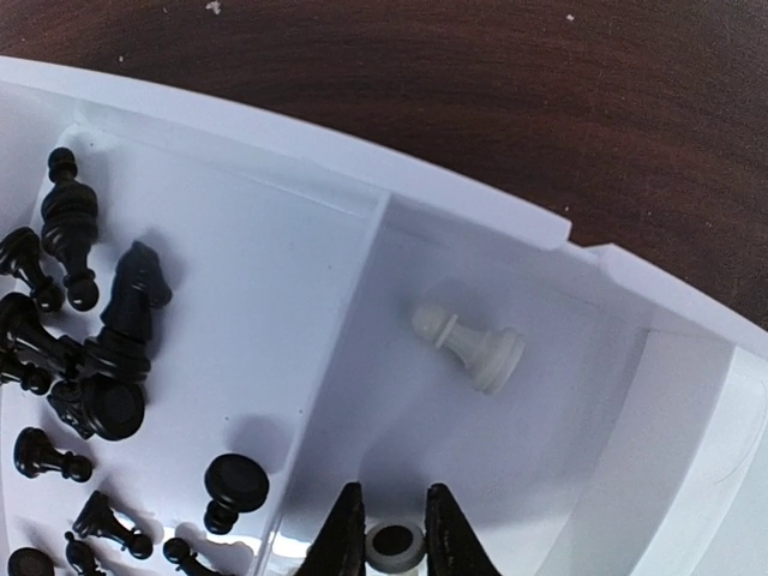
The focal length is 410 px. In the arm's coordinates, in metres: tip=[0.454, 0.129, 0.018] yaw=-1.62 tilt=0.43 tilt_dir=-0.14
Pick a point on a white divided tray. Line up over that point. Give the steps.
White divided tray: pixel (303, 237)
Going straight down, the gripper lands at: (396, 502)
Offset right in the picture ≈ -0.020 m
Offset up in the picture ≈ 0.066 m
Picture right, in the arm's axes = (cos(yaw), sin(yaw)) = (cos(-1.62), sin(-1.62)) = (-0.049, -0.999)
Picture up, in the arm's axes = (-sin(yaw), cos(yaw)) = (0.999, -0.049)
Move = offset right * picture right + offset up * picture up = -0.020 * (-0.049, -0.999) + 0.066 * (0.999, -0.049) = (0.067, 0.017) m
Target = tip + move = (0.454, 0.129) + (0.067, 0.017) = (0.521, 0.146) m
Distance to move = sqrt(0.067^2 + 0.017^2) = 0.069 m
Already lined up (within 0.02 m)? 0.069 >= 0.02, so no
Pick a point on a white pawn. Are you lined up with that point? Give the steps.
White pawn: pixel (489, 353)
Going straight down, the gripper lands at: (396, 502)
Offset right in the picture ≈ 0.020 m
Offset up in the picture ≈ 0.039 m
Picture right, in the arm's axes = (cos(yaw), sin(yaw)) = (cos(-1.62), sin(-1.62)) = (-0.049, -0.999)
Picture up, in the arm's axes = (-sin(yaw), cos(yaw)) = (0.999, -0.049)
Move = offset right * picture right + offset up * picture up = 0.020 * (-0.049, -0.999) + 0.039 * (0.999, -0.049) = (0.038, -0.022) m
Target = tip + move = (0.454, 0.129) + (0.038, -0.022) = (0.492, 0.107) m
Distance to move = sqrt(0.038^2 + (-0.022)^2) = 0.044 m
Lined up (within 0.02 m)? 0.044 >= 0.02, so no
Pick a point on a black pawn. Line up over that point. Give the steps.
Black pawn: pixel (70, 204)
Going straight down, the gripper lands at: (396, 502)
Offset right in the picture ≈ -0.079 m
Offset up in the picture ≈ 0.075 m
Picture right, in the arm's axes = (cos(yaw), sin(yaw)) = (cos(-1.62), sin(-1.62)) = (-0.049, -0.999)
Picture up, in the arm's axes = (-sin(yaw), cos(yaw)) = (0.999, -0.049)
Move = offset right * picture right + offset up * picture up = -0.079 * (-0.049, -0.999) + 0.075 * (0.999, -0.049) = (0.079, 0.075) m
Target = tip + move = (0.454, 0.129) + (0.079, 0.075) = (0.533, 0.204) m
Distance to move = sqrt(0.079^2 + 0.075^2) = 0.109 m
Already lined up (within 0.02 m)? 0.109 >= 0.02, so no
